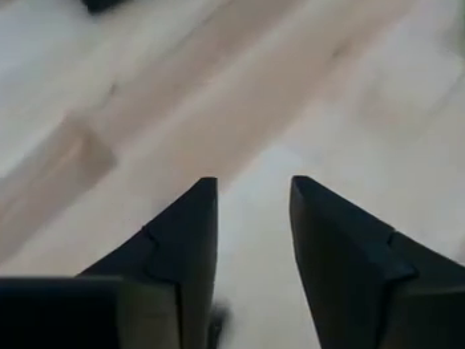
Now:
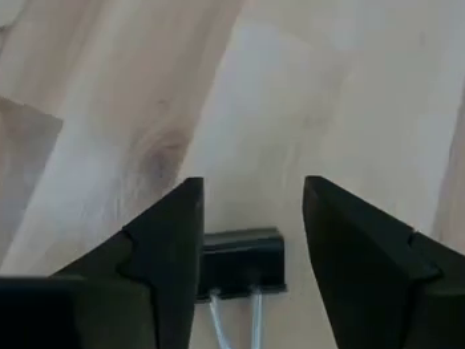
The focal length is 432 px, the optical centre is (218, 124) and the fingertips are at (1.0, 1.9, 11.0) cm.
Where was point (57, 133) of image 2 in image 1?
[111, 168]
